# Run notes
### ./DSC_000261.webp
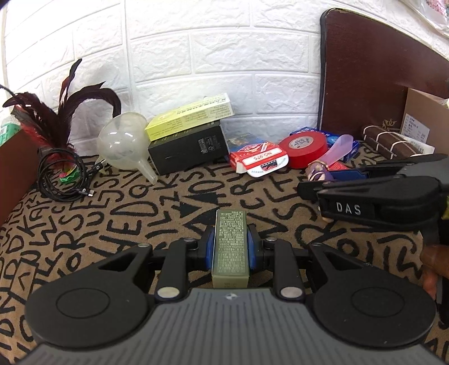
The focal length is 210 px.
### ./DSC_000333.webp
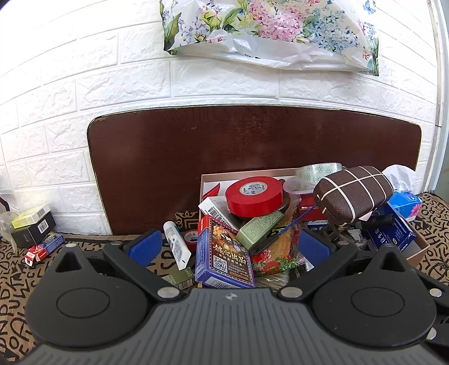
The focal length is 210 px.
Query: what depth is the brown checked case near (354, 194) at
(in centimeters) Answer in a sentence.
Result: The brown checked case near (354, 194) appears at a camera distance of 18.9 cm.
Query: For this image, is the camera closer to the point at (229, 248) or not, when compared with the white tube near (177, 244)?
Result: Yep.
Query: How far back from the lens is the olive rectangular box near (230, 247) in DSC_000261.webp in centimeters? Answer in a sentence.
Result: The distance from the camera to the olive rectangular box near (230, 247) in DSC_000261.webp comes out to 11.0 cm.
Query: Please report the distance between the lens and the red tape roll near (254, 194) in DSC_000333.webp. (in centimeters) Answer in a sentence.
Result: In camera coordinates, the red tape roll near (254, 194) in DSC_000333.webp has a depth of 24.9 cm.
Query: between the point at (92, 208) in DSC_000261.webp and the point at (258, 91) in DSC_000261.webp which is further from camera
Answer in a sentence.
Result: Measured from the camera, the farther of the point at (92, 208) in DSC_000261.webp and the point at (258, 91) in DSC_000261.webp is the point at (258, 91) in DSC_000261.webp.
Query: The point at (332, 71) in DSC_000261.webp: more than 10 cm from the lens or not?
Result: Yep.
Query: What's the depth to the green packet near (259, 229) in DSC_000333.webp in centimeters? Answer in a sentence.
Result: The picture puts the green packet near (259, 229) in DSC_000333.webp at a depth of 22.8 cm.
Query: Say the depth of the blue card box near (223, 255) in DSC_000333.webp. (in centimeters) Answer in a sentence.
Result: Measured from the camera, the blue card box near (223, 255) in DSC_000333.webp is 19.5 cm away.
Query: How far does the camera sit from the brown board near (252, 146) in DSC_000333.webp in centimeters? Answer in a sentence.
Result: The camera is separated from the brown board near (252, 146) in DSC_000333.webp by 37.4 cm.
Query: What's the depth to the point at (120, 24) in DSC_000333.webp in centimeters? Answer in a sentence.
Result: The depth of the point at (120, 24) in DSC_000333.webp is 25.8 cm.
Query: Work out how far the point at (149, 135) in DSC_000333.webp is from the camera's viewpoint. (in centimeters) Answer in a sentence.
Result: The range from the camera to the point at (149, 135) in DSC_000333.webp is 34.0 cm.
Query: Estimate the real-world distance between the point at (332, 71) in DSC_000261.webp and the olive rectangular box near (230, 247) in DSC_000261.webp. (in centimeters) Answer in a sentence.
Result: The estimated distance from the olive rectangular box near (230, 247) in DSC_000261.webp to the point at (332, 71) in DSC_000261.webp is 31.1 cm.
